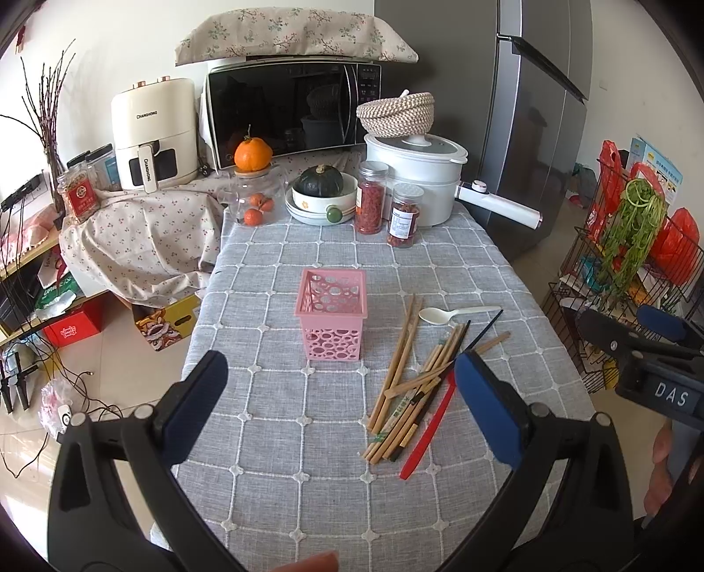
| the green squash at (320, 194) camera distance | 55 cm |
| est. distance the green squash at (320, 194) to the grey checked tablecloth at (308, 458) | 48 cm |
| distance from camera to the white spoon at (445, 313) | 39 cm |
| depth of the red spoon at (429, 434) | 24 cm |
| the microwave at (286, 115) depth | 56 cm |
